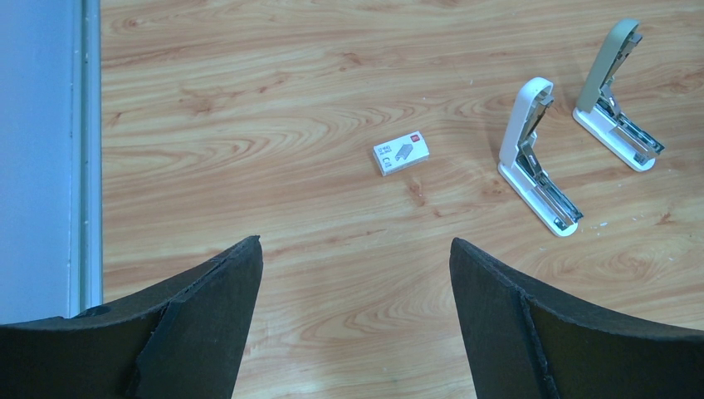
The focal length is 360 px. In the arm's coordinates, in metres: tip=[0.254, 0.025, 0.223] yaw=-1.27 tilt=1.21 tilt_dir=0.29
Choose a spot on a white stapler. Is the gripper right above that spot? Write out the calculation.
White stapler: pixel (521, 170)
Spot straight below the gripper: (350, 289)
Offset right in the image ≈ 0.177 m
Offset up in the image ≈ 0.120 m
Image right, in the arm's axes = (cos(yaw), sin(yaw)) = (cos(-1.27), sin(-1.27)) = (0.296, -0.955)
Image up, in the arm's axes = (-sin(yaw), cos(yaw)) = (0.955, 0.296)
Move = offset right × image right + offset up × image up = 0.177 × (0.296, -0.955) + 0.120 × (0.955, 0.296) = (0.167, -0.134) m
New position = tip + move = (0.254, 0.025) + (0.167, -0.134) = (0.421, -0.109) m
Length of the move = √(0.167² + (-0.134)²) = 0.214 m
Lined up (within 0.02 m)? 0.214 ≥ 0.02, so no
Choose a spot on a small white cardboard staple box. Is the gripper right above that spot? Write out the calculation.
Small white cardboard staple box: pixel (399, 153)
Spot straight below the gripper: (350, 289)
Offset right in the image ≈ 0.051 m
Offset up in the image ≈ 0.139 m
Image right, in the arm's axes = (cos(yaw), sin(yaw)) = (cos(-1.27), sin(-1.27)) = (0.296, -0.955)
Image up, in the arm's axes = (-sin(yaw), cos(yaw)) = (0.955, 0.296)
Move = offset right × image right + offset up × image up = 0.051 × (0.296, -0.955) + 0.139 × (0.955, 0.296) = (0.148, -0.008) m
New position = tip + move = (0.254, 0.025) + (0.148, -0.008) = (0.402, 0.017) m
Length of the move = √(0.148² + (-0.008)²) = 0.148 m
Lined up (within 0.02 m)? 0.148 ≥ 0.02, so no
